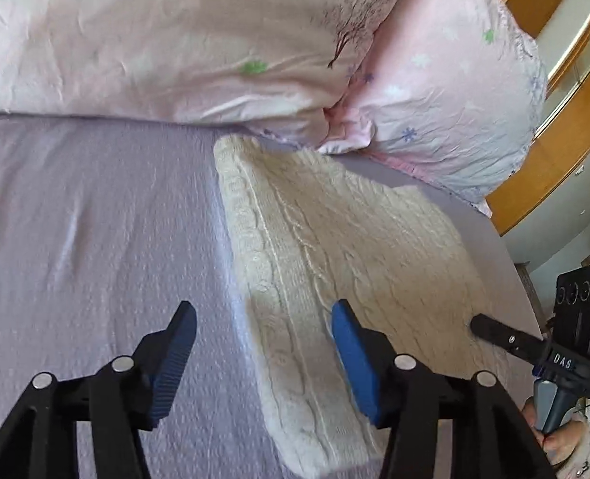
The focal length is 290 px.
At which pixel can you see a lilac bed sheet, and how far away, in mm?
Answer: (54, 234), 134 mm
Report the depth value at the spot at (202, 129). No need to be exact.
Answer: From the lens, the spot at (202, 129) is about 264 mm away.
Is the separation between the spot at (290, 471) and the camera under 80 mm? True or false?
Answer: false
